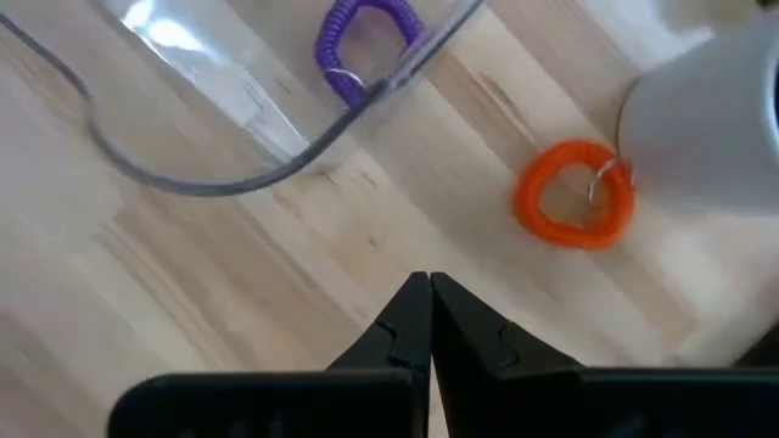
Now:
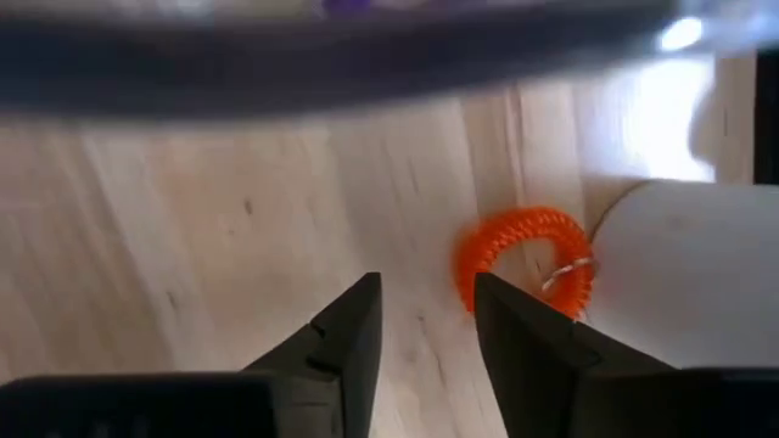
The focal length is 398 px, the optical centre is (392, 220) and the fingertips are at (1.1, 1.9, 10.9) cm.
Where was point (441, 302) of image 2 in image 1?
[520, 239]
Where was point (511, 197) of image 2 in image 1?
[531, 149]
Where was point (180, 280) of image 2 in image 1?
[357, 298]
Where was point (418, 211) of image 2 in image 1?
[468, 192]
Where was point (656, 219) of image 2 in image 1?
[660, 100]
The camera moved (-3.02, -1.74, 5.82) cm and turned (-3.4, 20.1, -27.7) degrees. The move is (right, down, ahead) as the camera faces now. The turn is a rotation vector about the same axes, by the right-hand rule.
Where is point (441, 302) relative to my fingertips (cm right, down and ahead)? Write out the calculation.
In image 1: (520, 239)
Lens distortion: small
Without the rotation = (520, 239) rotated by (3.4, -20.1, 27.7) degrees = (364, 238)
Shift in x = 364 - 441 = -77 px
Pixels from centre = 364 - 392 = -28 px
Depth = (focal length * move right - pixels from centre * move ahead) / shift = (398 * (-3.02) - (-28) * 5.82) / (-77) = (-1201.96 - (-162.96)) / (-77) = -1039 / (-77) = 13.5 cm
Right of the camera = (x - centre x) * depth / focal length = (441 - 392) * 13.5 / 398 = 1.7 cm
Down from the camera = (y - centre y) * depth / focal length = (302 - 220) * 13.5 / 398 = 2.8 cm
From the fingertips = (right, down, depth) - fingertips = (1.7, 2.8, 13.5) - (1.1, 1.9, 10.9) = (0.6, 0.9, 2.6) cm
Between the fingers? no
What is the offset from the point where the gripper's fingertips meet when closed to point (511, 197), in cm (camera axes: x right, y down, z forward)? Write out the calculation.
In image 1: (531, 149)
Lens distortion: small
Without the rotation = (531, 149) rotated by (3.4, -20.1, 27.7) degrees = (413, 167)
Shift in x = 413 - 511 = -98 px
Pixels from centre = 413 - 392 = 21 px
Depth = (focal length * move right - pixels from centre * move ahead) / shift = (398 * (-3.02) - 21 * 5.82) / (-98) = (-1201.96 - 122.22) / (-98) = -1324.18 / (-98) = 13.5 cm
Right of the camera = (x - centre x) * depth / focal length = (511 - 392) * 13.5 / 398 = 4.0 cm
Down from the camera = (y - centre y) * depth / focal length = (197 - 220) * 13.5 / 398 = -0.8 cm
From the fingertips = (right, down, depth) - fingertips = (4.0, -0.8, 13.5) - (1.1, 1.9, 10.9) = (2.9, -2.7, 2.6) cm
Between the fingers? no
